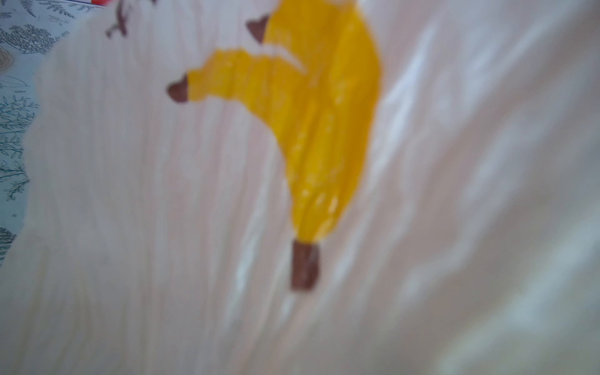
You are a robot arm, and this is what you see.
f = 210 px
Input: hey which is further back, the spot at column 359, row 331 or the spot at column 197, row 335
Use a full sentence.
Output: As for the spot at column 359, row 331 and the spot at column 197, row 335, the farther away is the spot at column 197, row 335.
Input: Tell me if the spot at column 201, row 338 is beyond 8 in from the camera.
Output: no
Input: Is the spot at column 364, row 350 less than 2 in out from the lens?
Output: no
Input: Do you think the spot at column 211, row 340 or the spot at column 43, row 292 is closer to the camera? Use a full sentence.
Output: Of the spot at column 211, row 340 and the spot at column 43, row 292, nearest the camera position is the spot at column 211, row 340.
